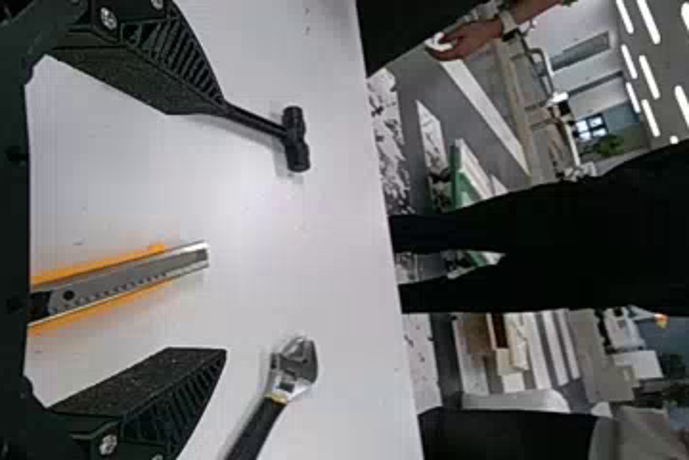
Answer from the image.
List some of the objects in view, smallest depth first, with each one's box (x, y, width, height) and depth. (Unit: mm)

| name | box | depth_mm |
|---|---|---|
| orange utility knife | [29, 242, 180, 90] | 231 |
| adjustable wrench | [228, 337, 90, 123] | 351 |

